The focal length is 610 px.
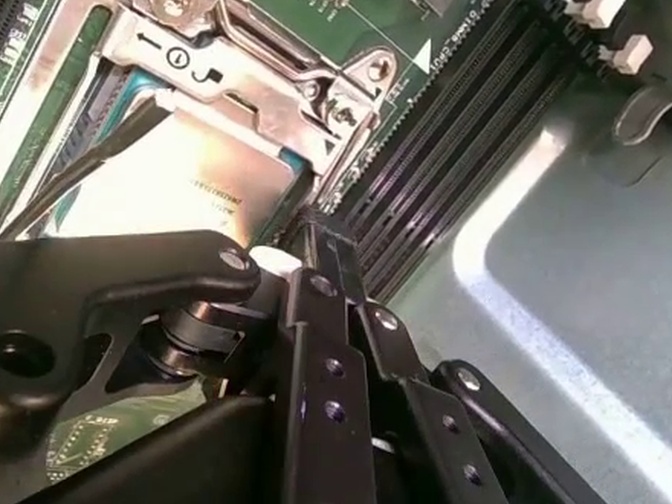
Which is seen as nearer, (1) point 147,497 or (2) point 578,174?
(1) point 147,497

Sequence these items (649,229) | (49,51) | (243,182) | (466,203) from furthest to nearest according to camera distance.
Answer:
(466,203), (649,229), (243,182), (49,51)

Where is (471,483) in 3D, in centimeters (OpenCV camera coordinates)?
(1.8, 3.1, 8.1)

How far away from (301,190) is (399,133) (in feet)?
0.099

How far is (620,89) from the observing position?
172 mm

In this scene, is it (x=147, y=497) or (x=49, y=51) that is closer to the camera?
(x=147, y=497)

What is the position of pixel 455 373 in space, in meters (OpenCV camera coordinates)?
(0.023, 0.023, 0.117)

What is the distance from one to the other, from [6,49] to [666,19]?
16.3cm

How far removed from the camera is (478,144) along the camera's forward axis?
6.69 inches

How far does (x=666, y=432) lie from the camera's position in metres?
0.143

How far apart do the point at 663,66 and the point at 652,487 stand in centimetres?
10.8

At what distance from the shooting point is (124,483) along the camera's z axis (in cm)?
6.2

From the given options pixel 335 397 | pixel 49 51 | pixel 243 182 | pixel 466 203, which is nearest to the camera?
pixel 335 397

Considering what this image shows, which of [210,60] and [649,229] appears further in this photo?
[649,229]

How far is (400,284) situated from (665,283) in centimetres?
7.2

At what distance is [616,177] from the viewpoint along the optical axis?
0.560 feet

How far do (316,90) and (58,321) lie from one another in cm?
8.1

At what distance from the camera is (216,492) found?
2.67 inches

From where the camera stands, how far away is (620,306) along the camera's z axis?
0.524 ft

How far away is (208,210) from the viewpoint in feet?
0.443

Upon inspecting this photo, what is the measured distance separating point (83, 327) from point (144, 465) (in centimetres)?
2.0

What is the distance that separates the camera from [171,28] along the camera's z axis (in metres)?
0.110

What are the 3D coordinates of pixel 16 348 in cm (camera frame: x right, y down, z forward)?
(-3.8, 1.1, 6.8)
